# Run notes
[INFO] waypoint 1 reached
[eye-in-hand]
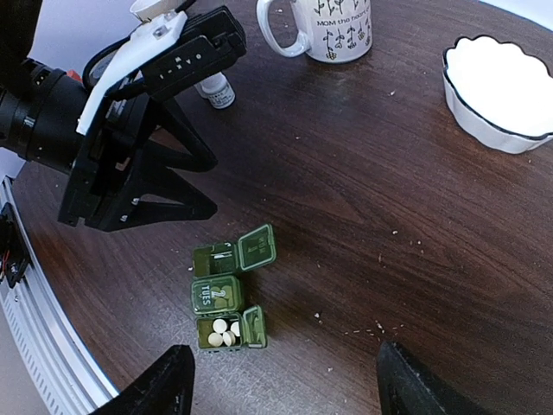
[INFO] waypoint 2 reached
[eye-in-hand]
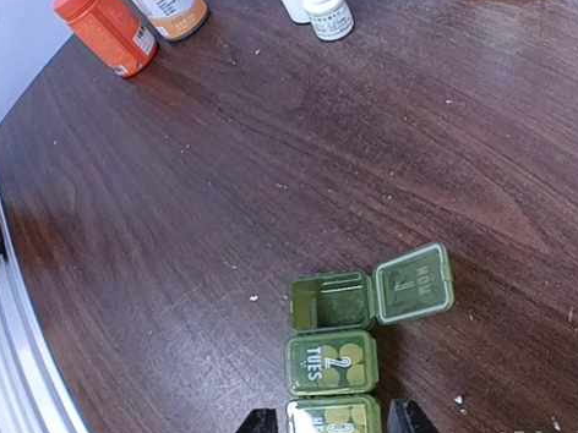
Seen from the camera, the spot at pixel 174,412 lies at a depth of 22 cm.
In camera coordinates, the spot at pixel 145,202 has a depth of 30 cm.
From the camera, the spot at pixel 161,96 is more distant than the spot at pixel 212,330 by 11 cm.
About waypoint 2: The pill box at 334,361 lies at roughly 17 cm from the camera.
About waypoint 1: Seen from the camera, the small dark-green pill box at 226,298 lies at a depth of 21 cm.
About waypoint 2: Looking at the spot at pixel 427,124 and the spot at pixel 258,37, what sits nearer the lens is the spot at pixel 427,124.
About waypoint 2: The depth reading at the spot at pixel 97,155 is 35 cm.
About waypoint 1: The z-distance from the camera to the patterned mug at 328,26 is 26 cm.
